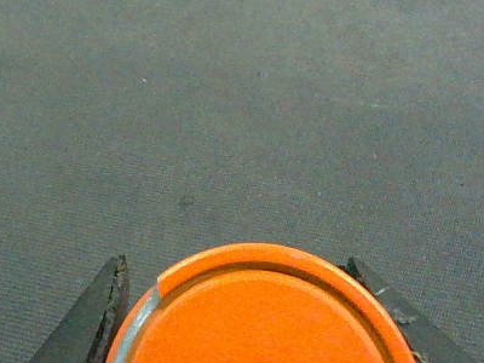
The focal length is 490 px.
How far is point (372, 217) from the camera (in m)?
0.293
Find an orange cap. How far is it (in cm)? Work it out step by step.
Location: (249, 334)
Edge pixels: (117, 335), (401, 335)
Size in pixels = 401 − 117 = 284 px
Actual size ≈ 4.0 cm
Distance from the camera = focal length × actual size / size in pixels = 490 × 4.0 / 284 = 6.9 cm
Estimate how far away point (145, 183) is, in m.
0.307
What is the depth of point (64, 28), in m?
0.417
